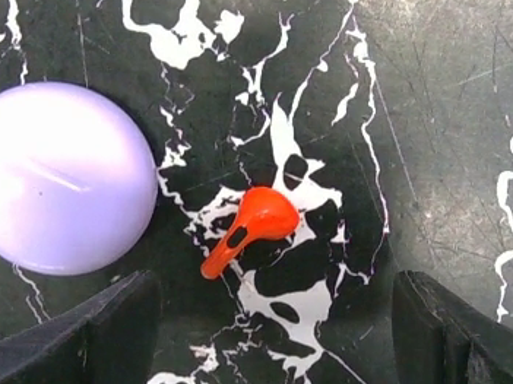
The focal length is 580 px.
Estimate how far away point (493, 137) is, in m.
0.156
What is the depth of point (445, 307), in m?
0.113
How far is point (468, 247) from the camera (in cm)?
16.6
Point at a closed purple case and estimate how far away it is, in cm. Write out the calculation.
Pixel: (54, 177)
Opposite edges: (54, 82), (54, 275)
Apparent size = 275 − 82 = 193 px
True size ≈ 4.8 cm
Distance = focal length × true size / apparent size = 580 × 4.8 / 193 = 14.4 cm
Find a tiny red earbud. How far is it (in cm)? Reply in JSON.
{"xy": [252, 225], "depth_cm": 15.0}
